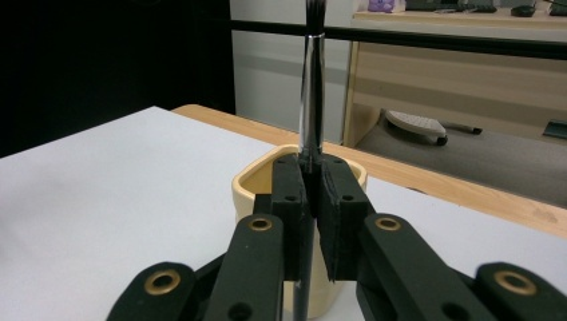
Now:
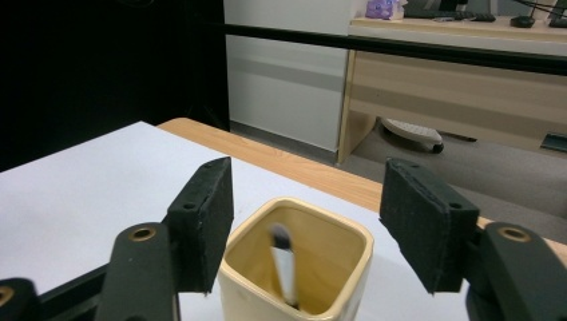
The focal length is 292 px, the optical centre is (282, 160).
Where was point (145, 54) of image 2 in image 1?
[153, 50]
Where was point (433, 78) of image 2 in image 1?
[436, 69]
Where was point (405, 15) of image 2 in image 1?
[407, 8]
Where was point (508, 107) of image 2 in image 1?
[511, 96]
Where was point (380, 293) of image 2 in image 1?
hidden
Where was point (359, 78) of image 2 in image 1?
[362, 71]
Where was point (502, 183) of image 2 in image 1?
[506, 174]
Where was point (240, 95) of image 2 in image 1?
[245, 91]
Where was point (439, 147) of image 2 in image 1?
[443, 140]
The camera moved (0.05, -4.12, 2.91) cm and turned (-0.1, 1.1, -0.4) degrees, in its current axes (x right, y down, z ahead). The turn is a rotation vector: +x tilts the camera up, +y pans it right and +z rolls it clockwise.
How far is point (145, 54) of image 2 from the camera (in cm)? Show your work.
Match in image 1: (153, 50)
Lens distortion: small
Without the rotation = (153, 50) rotated by (0.1, -1.1, 0.4) degrees = (147, 48)
Shift in y = 48 − 54 = -6 px, too small to triangulate
Estimated depth ≈ 133.4 cm
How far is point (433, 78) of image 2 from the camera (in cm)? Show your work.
Match in image 1: (436, 69)
Lens distortion: small
Without the rotation = (436, 69) rotated by (0.1, -1.1, 0.4) degrees = (430, 70)
Shift in y = 70 − 78 = -8 px, too small to triangulate
Estimated depth ≈ 120.2 cm
